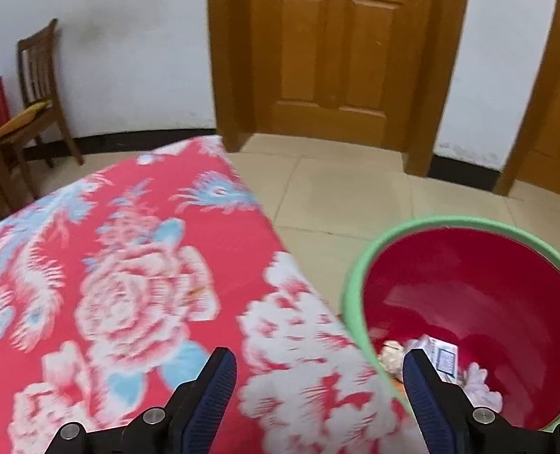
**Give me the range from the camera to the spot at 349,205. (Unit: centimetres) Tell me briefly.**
116.6 centimeters from the camera.

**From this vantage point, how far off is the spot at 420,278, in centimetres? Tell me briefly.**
Somewhere near 32.9 centimeters.

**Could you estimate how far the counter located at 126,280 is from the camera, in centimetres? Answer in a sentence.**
It's roughly 22.1 centimeters from the lens.

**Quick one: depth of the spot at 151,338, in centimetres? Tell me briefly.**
About 18.3 centimeters.

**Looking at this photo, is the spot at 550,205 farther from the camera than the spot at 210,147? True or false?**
true

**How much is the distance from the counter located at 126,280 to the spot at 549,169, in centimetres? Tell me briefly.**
188.8 centimeters

